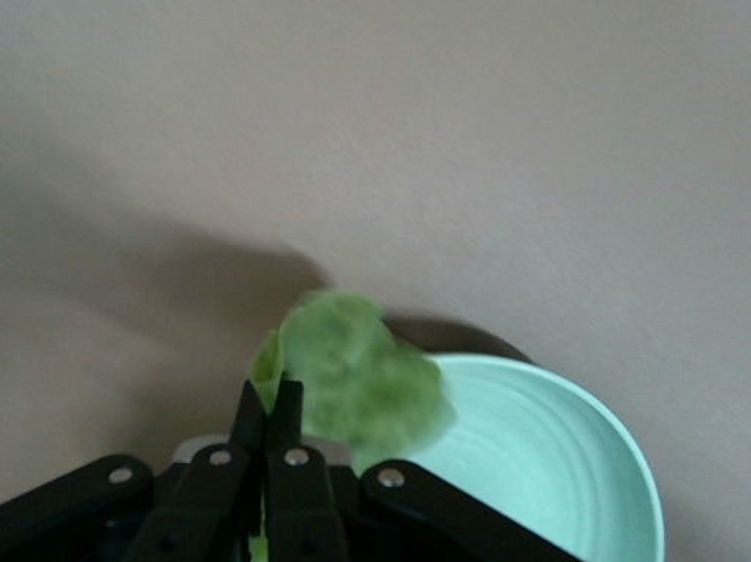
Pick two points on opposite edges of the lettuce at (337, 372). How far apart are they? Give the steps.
Real span ~ 6.0 cm
Endpoints: (283, 318), (414, 449)
Apparent span = sqrt((414 - 283)**2 + (449 - 318)**2) = 185 px
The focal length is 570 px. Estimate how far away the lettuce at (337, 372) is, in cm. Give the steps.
Distance from the camera = focal length * real span / apparent span = 570 * 6.0 / 185 = 18.5 cm
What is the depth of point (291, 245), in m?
0.20
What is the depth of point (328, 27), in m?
0.20
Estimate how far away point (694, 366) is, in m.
0.24
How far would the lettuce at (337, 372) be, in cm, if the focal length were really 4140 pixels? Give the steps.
Distance from the camera = focal length * real span / apparent span = 4140 * 6.0 / 185 = 134.3 cm
